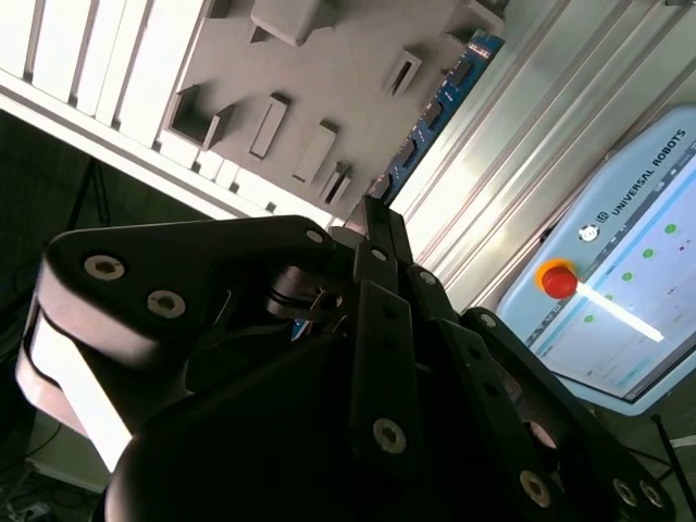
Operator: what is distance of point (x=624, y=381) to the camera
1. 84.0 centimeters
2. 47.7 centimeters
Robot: 2.
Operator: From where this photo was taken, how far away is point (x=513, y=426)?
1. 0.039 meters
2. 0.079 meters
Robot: 2.
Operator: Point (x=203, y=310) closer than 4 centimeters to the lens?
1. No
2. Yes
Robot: 1.
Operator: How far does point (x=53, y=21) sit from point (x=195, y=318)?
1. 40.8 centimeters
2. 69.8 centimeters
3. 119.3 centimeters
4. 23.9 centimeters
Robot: 1.
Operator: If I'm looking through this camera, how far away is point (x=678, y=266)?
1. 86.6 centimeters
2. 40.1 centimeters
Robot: 2.
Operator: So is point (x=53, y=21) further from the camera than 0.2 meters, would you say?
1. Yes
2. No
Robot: 1.
